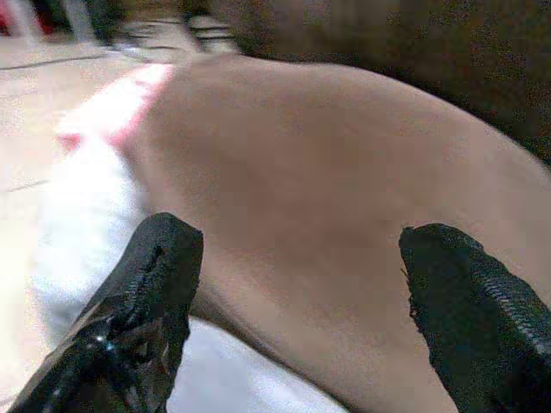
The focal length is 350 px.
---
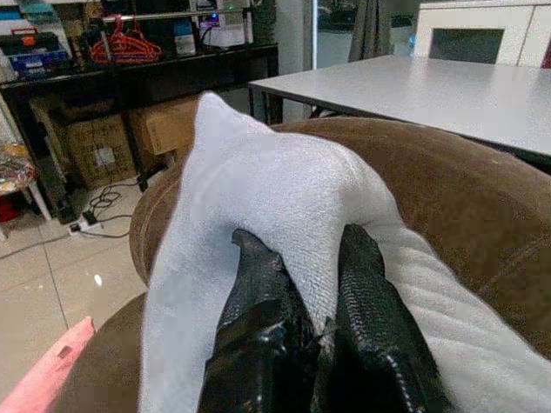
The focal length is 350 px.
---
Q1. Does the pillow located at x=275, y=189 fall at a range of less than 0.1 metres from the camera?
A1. Yes.

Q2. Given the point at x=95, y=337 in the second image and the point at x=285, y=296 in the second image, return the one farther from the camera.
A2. The point at x=95, y=337 in the second image.

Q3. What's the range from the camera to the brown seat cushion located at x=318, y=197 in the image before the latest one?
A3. 0.364 metres.

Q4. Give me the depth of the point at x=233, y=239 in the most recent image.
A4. 0.091 metres.

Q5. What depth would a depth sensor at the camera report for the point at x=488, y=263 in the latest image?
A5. 0.443 metres.

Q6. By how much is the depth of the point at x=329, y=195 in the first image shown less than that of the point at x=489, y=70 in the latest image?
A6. 0.650 metres.

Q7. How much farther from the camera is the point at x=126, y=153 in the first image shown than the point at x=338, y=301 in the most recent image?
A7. 0.434 metres.

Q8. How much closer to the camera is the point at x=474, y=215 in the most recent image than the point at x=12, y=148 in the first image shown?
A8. 0.598 metres.

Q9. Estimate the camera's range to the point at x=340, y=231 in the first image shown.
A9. 0.337 metres.

